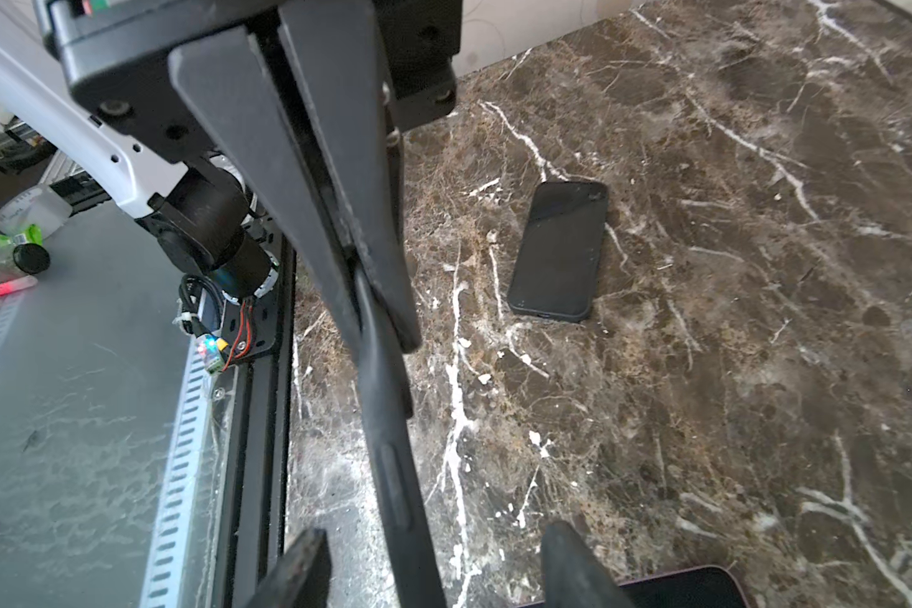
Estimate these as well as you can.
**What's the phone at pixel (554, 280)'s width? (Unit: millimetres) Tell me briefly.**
Edge to edge, the phone at pixel (554, 280) spans 73mm.

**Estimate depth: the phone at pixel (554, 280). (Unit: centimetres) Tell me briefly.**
In this image, the depth of the phone at pixel (554, 280) is roughly 38.3cm.

